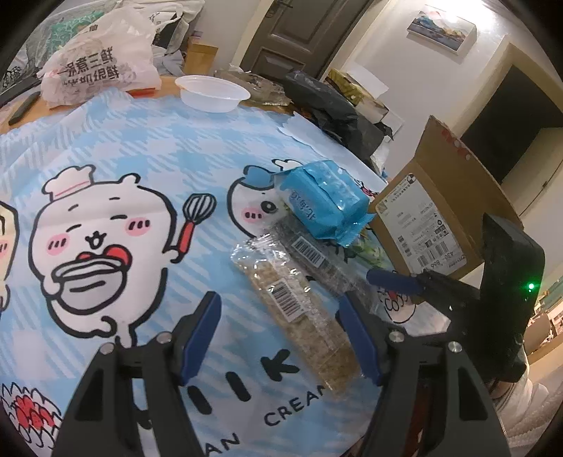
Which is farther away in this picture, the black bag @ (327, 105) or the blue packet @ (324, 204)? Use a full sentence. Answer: Ranking the black bag @ (327, 105) and the blue packet @ (324, 204) by depth, the farther comes out as the black bag.
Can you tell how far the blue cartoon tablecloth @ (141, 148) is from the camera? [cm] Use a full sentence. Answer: The estimated depth of the blue cartoon tablecloth @ (141, 148) from the camera is 19.1 centimeters.
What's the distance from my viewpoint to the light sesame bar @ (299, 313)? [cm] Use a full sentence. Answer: The camera is separated from the light sesame bar @ (299, 313) by 16.0 centimeters.
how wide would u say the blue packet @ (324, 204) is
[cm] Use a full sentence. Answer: The span of the blue packet @ (324, 204) from edge to edge is 8.5 centimeters.
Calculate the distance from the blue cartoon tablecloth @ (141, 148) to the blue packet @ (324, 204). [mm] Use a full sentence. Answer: As the crow flies, the blue cartoon tablecloth @ (141, 148) to the blue packet @ (324, 204) is 209 millimeters.
